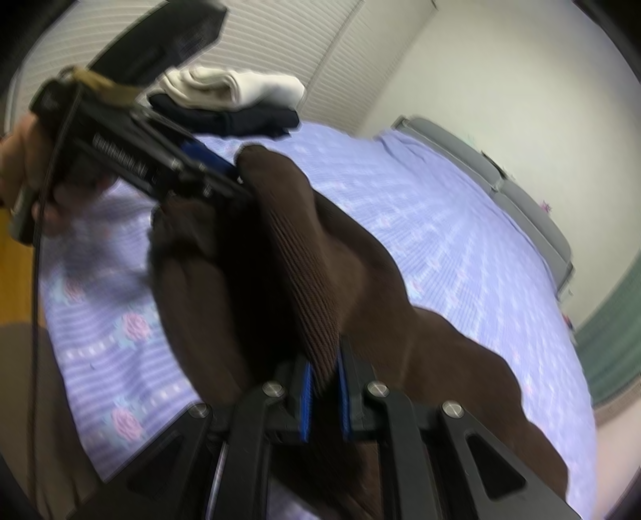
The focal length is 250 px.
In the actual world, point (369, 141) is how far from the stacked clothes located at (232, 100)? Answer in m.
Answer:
0.855
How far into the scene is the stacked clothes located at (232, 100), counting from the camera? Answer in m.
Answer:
0.366
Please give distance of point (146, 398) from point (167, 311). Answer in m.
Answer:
0.052
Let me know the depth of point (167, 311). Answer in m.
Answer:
0.123
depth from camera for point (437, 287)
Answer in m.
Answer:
0.287
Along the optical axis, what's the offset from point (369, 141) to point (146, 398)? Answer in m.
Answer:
-0.962
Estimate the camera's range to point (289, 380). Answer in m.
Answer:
0.081
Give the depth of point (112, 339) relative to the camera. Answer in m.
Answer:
0.099
